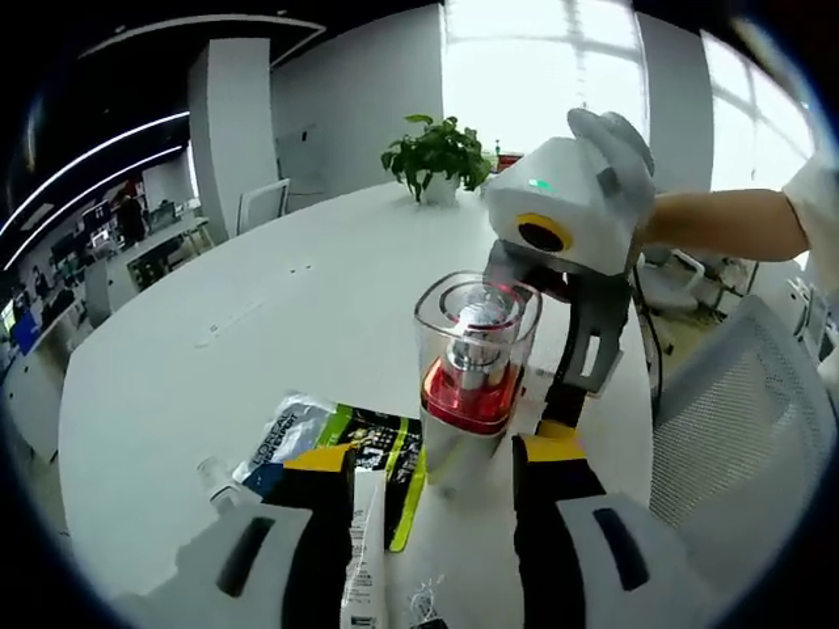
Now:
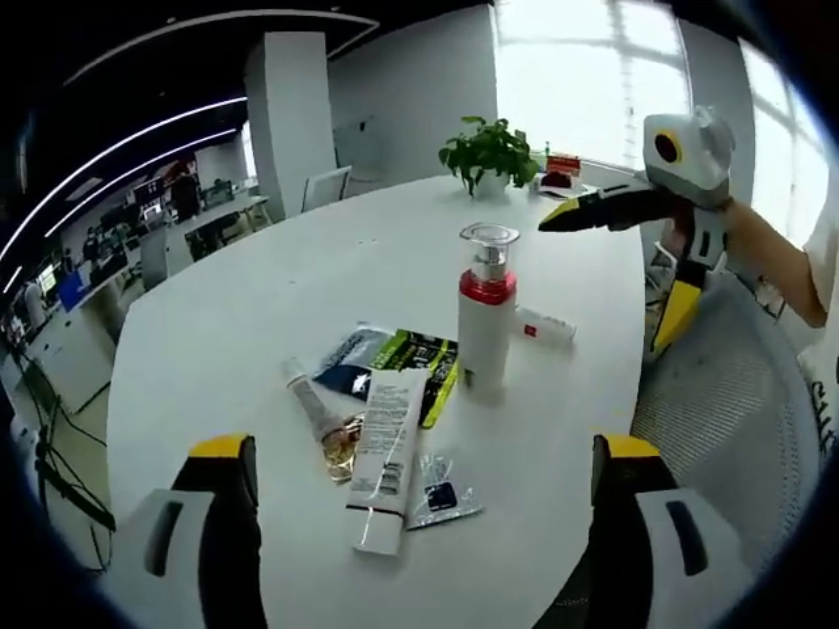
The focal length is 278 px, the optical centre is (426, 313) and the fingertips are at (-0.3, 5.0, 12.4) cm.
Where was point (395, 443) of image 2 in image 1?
[358, 592]
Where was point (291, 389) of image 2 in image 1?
[215, 506]
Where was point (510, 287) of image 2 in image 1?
[505, 408]
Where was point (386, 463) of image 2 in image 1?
[353, 618]
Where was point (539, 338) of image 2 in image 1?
[530, 399]
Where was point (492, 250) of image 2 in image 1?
[483, 351]
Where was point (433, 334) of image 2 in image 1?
[386, 412]
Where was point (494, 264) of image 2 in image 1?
[482, 367]
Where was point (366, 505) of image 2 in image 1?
out of view
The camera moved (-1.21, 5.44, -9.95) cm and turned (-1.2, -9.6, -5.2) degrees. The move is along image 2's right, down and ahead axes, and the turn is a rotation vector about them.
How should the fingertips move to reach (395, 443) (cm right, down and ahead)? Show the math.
Match in image 1: (358, 592)
Lens distortion: too large to triangulate
Depth ~ 20.4 cm
Right of the camera ~ -2.5 cm
Down from the camera ~ 10.4 cm
From the fingertips = (right, down, depth) - fingertips = (-2.5, 10.4, 20.4) - (-0.3, 5.0, 12.4) = (-2.2, 5.4, 8.0) cm
Between the fingers? no
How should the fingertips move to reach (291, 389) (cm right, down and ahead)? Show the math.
Match in image 1: (215, 506)
Lens distortion: too large to triangulate
Depth ~ 25.1 cm
Right of the camera ~ -13.7 cm
Down from the camera ~ 7.8 cm
From the fingertips = (right, down, depth) - fingertips = (-13.7, 7.8, 25.1) - (-0.3, 5.0, 12.4) = (-13.4, 2.8, 12.7) cm
Between the fingers? no
